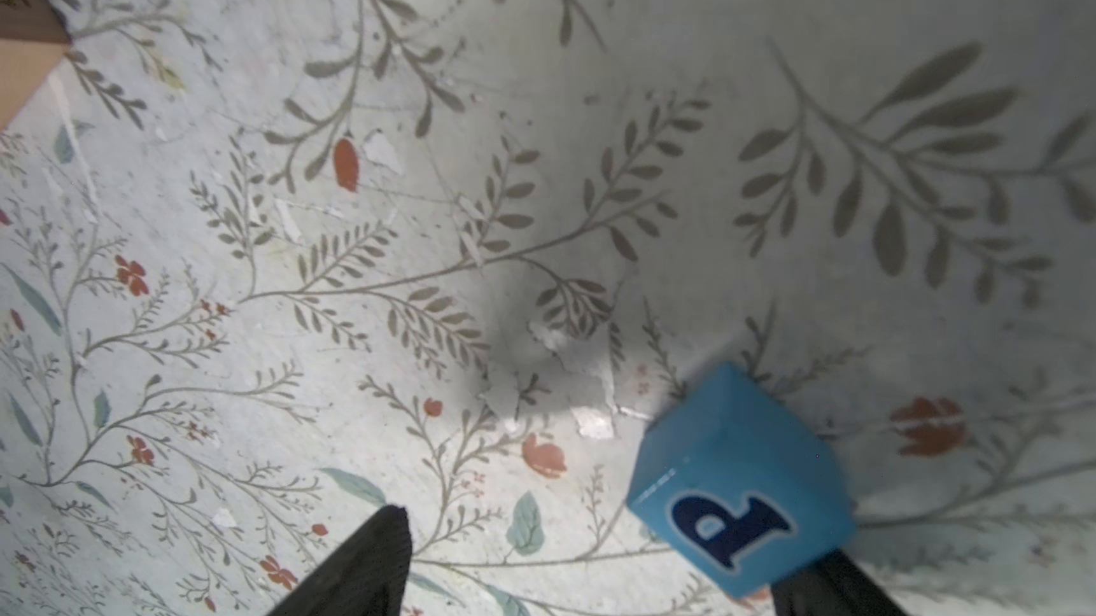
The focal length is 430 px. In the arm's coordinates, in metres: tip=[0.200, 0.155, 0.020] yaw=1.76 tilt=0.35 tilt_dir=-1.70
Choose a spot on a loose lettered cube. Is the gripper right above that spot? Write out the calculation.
Loose lettered cube: pixel (740, 487)
Where the gripper would land: (602, 482)
Error right in the picture: about 0.030 m
Error up in the picture: about 0.025 m
Picture right, in the arm's axes = (cos(yaw), sin(yaw)) = (cos(1.76), sin(1.76)) = (-0.188, 0.982)
Picture up, in the arm's axes = (-sin(yaw), cos(yaw)) = (-0.982, -0.188)
Move = error right * picture right + error up * picture up = 0.030 * (-0.188, 0.982) + 0.025 * (-0.982, -0.188) = (-0.030, 0.025) m
Goal = tip + move = (0.200, 0.155) + (-0.030, 0.025) = (0.170, 0.180) m
Distance to move = sqrt((-0.030)^2 + 0.025^2) = 0.039 m
Lined up (within 0.02 m)? 0.039 >= 0.02, so no
